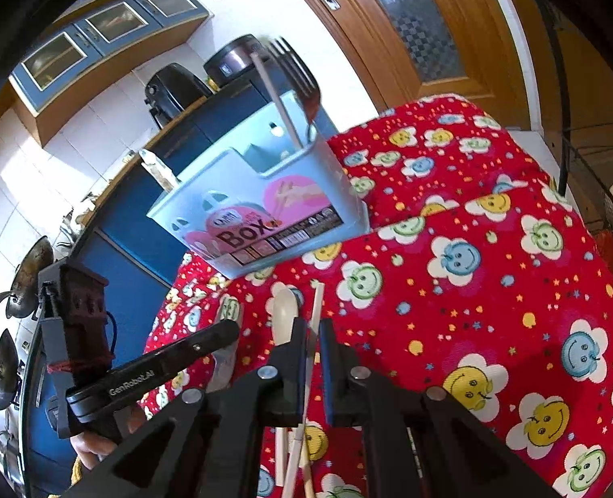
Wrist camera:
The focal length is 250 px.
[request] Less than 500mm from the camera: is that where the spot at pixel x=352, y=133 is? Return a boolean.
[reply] true
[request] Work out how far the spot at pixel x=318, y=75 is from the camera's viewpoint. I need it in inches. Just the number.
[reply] 44.7
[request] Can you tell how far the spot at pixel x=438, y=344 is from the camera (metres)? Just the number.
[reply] 0.125
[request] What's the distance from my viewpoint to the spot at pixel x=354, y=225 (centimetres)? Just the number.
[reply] 22.3
